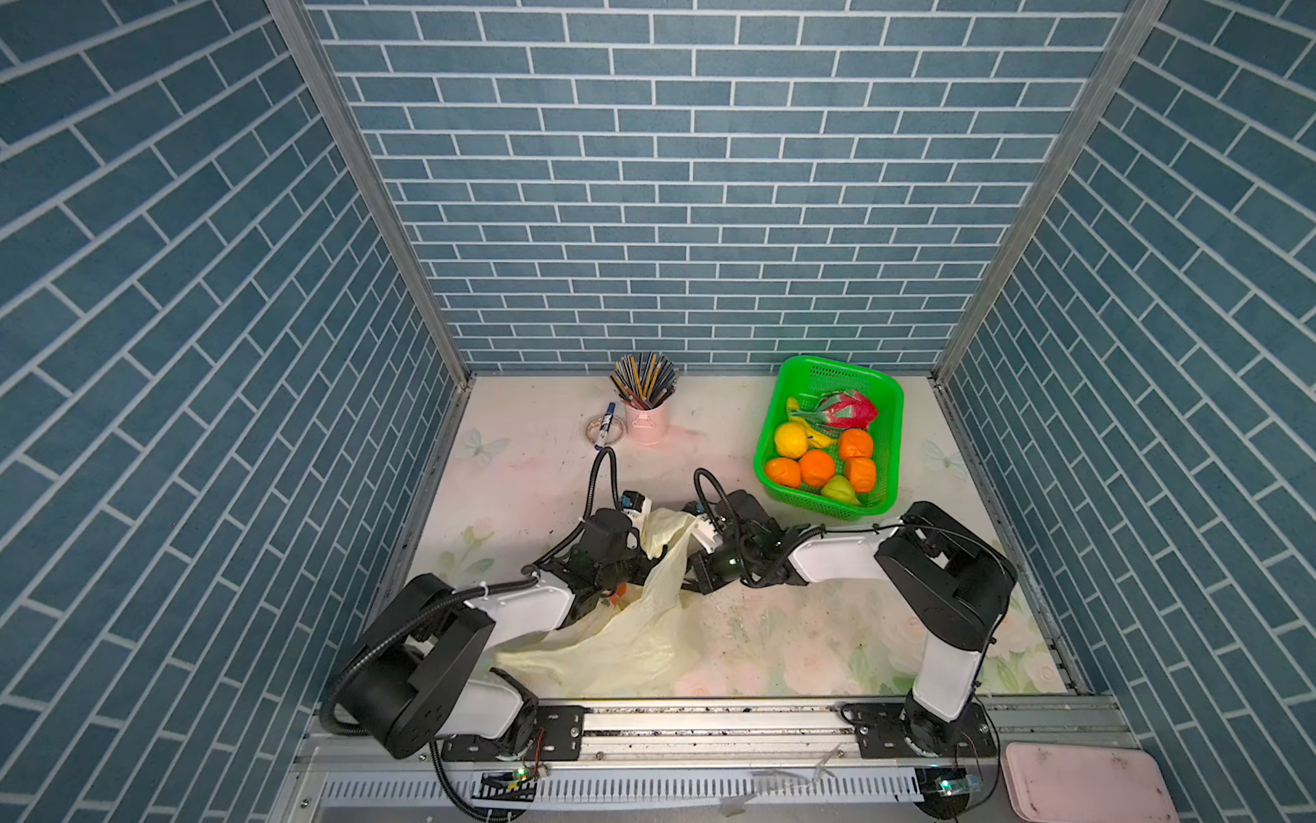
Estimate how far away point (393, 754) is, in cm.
41.6
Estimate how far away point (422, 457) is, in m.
1.111
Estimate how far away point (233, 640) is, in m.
0.632
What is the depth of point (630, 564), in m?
0.787
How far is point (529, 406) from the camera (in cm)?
117.4
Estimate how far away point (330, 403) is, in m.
0.799
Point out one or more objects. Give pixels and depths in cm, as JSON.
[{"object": "red dragon fruit", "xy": [842, 409], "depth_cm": 106.5}, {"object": "bundle of coloured pencils", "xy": [646, 381], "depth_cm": 105.6}]
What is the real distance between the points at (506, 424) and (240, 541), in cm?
54.1
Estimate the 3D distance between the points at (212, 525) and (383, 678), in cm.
35.9
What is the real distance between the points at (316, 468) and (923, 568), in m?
0.847
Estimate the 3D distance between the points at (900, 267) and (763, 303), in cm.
29.0
